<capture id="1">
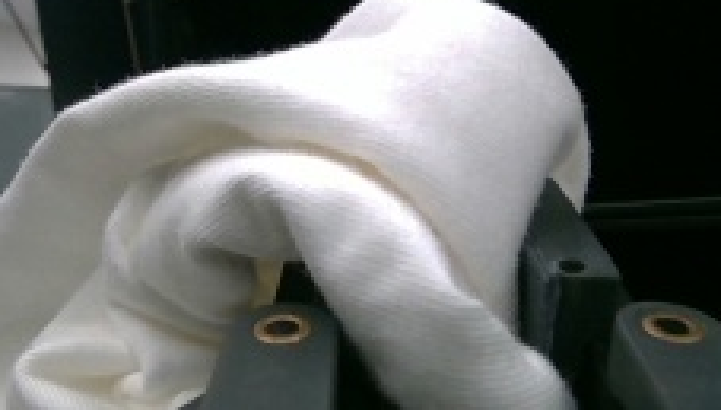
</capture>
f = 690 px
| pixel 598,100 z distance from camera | 1.010 m |
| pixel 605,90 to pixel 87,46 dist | 0.953 m |
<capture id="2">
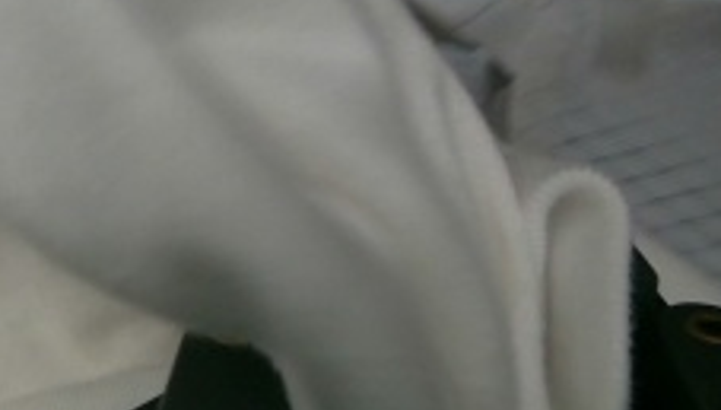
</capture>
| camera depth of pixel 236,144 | 0.078 m |
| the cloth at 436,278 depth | 0.076 m |
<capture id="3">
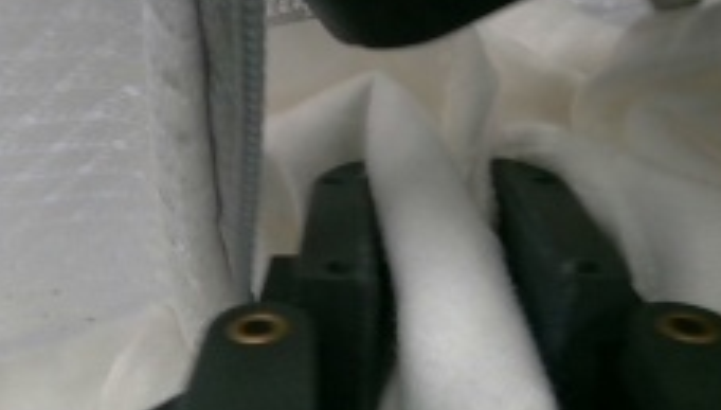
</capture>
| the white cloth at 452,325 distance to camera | 0.076 m |
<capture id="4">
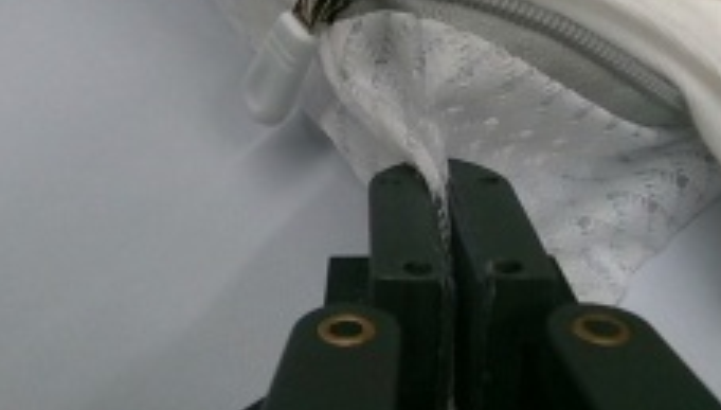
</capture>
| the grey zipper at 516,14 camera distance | 0.120 m |
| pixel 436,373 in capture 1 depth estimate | 0.075 m |
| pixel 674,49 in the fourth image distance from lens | 0.122 m |
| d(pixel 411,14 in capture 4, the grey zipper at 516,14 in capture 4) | 0.018 m |
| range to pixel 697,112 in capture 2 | 0.170 m |
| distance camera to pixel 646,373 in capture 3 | 0.065 m |
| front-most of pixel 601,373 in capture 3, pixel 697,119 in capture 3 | pixel 601,373 in capture 3 |
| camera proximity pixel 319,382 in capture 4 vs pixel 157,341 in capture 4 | pixel 319,382 in capture 4 |
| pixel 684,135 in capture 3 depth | 0.103 m |
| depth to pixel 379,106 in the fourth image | 0.109 m |
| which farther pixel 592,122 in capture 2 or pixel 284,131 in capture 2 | pixel 592,122 in capture 2 |
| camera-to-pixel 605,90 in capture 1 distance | 1.001 m |
